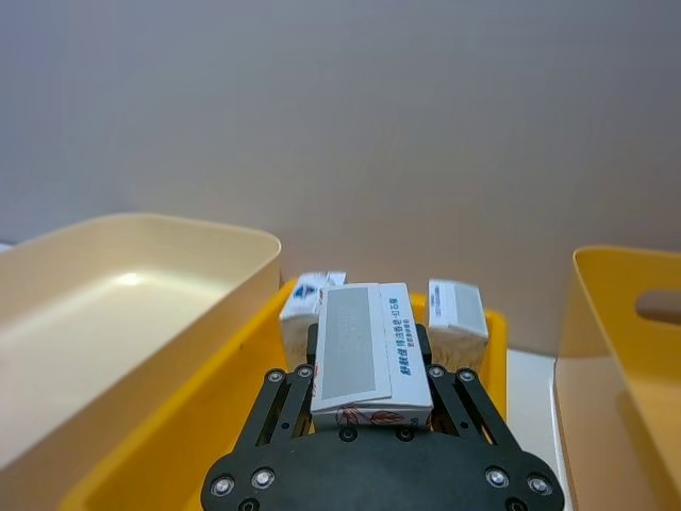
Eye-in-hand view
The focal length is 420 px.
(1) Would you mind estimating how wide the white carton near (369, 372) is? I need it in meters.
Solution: About 0.035 meters, judging by the image.
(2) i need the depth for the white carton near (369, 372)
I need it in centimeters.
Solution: 13.2 centimeters.
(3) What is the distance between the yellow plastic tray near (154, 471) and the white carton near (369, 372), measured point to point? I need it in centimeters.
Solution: About 15.3 centimeters.
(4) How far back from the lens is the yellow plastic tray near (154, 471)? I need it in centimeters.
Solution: The camera is 21.5 centimeters from the yellow plastic tray near (154, 471).
